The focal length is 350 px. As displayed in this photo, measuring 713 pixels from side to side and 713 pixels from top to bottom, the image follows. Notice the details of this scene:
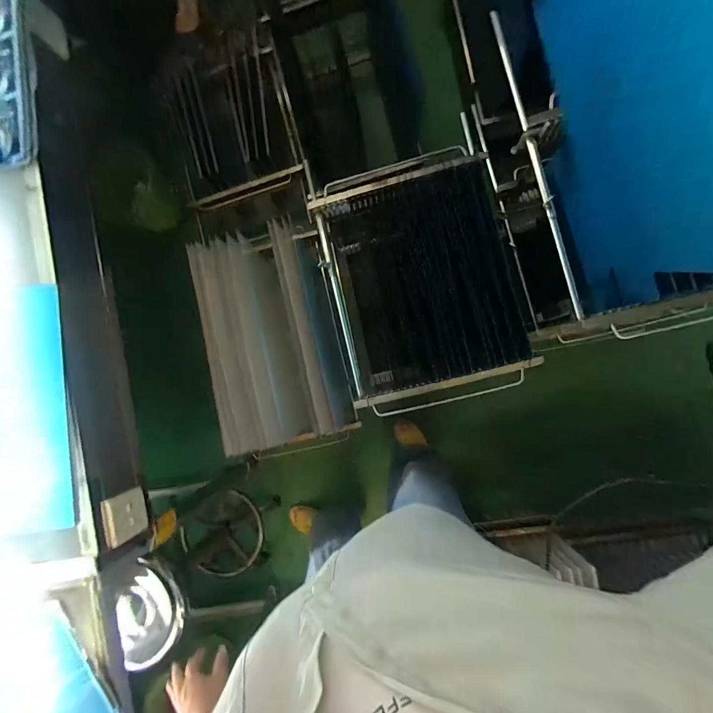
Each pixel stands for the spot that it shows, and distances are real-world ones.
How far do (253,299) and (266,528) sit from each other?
0.832 metres

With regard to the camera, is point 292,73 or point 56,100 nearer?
point 56,100

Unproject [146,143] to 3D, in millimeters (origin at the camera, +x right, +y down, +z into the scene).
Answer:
(-569, -578, 959)

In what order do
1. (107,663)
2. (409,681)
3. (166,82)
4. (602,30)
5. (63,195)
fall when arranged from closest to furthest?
1. (409,681)
2. (602,30)
3. (107,663)
4. (63,195)
5. (166,82)

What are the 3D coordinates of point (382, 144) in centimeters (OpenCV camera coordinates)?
(10.3, -85.2, 142.1)

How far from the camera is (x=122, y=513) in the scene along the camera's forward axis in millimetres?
672

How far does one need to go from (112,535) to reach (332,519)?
799 millimetres

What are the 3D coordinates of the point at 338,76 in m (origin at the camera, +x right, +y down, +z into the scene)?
(-0.066, -1.010, 1.275)

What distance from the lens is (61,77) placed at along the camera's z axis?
0.782 m

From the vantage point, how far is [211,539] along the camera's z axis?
118.0cm

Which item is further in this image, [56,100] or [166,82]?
[166,82]

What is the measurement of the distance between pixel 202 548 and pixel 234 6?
175.7 centimetres

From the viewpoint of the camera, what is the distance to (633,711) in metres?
0.162

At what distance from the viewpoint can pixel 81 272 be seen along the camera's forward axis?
2.385 feet

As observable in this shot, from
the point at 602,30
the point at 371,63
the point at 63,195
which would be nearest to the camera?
the point at 602,30

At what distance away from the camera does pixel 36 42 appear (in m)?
0.724

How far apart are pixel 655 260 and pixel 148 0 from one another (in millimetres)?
1422

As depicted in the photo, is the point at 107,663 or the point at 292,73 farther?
the point at 292,73

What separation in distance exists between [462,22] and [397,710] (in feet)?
5.157

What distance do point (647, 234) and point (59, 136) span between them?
1135 mm

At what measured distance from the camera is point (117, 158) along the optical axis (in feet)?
2.899

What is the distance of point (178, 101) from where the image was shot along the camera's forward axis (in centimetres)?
102.4

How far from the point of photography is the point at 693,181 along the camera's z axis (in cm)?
49.2
